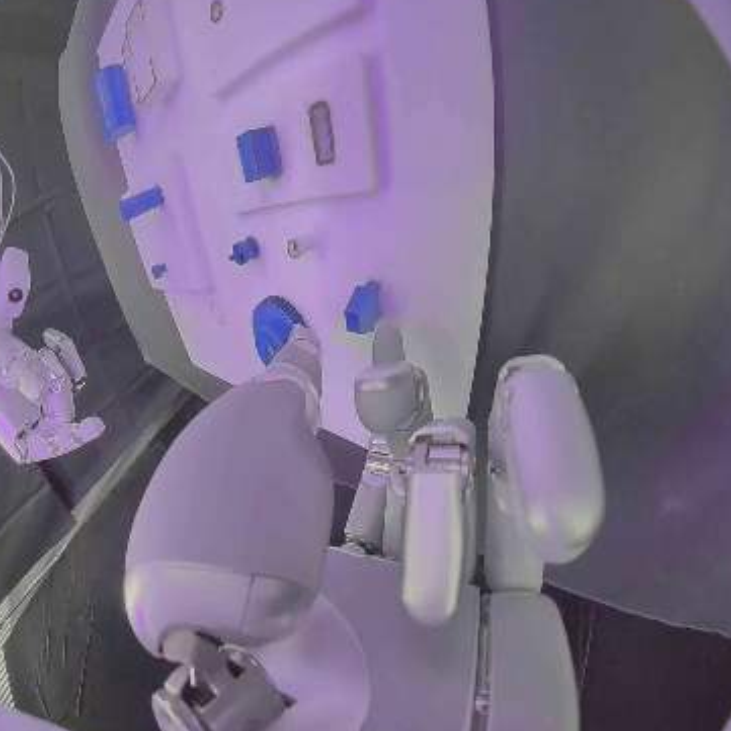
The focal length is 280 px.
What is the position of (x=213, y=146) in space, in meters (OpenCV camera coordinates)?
(-0.101, -0.126, 0.152)

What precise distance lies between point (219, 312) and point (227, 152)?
0.145m

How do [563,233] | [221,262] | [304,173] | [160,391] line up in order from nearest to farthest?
[563,233] < [304,173] < [221,262] < [160,391]

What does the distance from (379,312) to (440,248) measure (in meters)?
0.050

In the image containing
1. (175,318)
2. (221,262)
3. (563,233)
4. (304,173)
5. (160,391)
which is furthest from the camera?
(160,391)

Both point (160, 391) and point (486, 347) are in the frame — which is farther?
point (160, 391)

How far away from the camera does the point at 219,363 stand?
318mm

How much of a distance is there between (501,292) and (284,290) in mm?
145

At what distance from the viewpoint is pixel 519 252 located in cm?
11.1

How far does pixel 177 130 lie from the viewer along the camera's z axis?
160 mm

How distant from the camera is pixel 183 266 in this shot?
0.227 meters

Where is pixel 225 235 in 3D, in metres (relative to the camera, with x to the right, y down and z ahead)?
(-0.110, -0.086, 0.195)

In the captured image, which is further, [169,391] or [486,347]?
[169,391]

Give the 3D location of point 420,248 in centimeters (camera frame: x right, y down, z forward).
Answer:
(2.7, -4.6, 13.1)

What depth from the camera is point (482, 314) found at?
0.134m

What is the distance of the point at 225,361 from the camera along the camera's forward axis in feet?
0.996

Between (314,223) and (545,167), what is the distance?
0.394ft

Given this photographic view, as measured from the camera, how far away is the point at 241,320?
244 millimetres

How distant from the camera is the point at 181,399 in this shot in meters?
1.309

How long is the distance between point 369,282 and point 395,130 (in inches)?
2.63

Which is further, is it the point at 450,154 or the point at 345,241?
the point at 345,241

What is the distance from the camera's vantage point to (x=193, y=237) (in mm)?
206

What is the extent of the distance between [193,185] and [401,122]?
17.8cm
